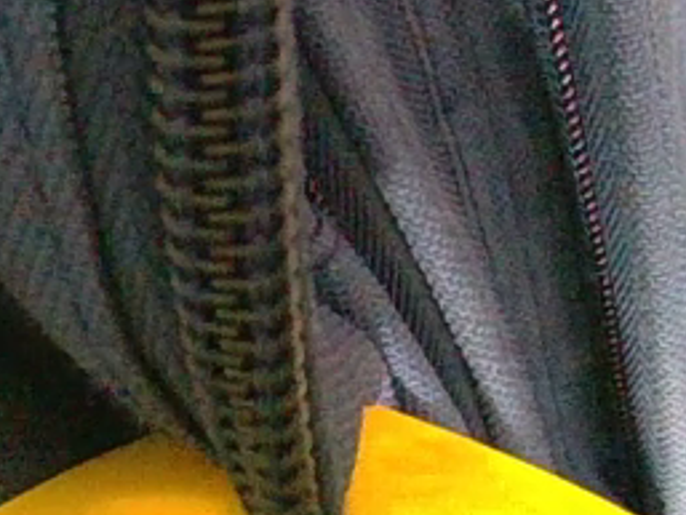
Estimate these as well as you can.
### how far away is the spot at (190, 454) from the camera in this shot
I'd say 8.1 centimeters.

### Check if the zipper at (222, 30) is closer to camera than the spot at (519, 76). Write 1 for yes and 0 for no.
1

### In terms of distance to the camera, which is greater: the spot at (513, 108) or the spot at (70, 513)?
That would be the spot at (513, 108).

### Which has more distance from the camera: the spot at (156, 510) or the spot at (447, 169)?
That's the spot at (447, 169).

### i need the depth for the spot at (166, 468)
That's 7.9 centimeters.

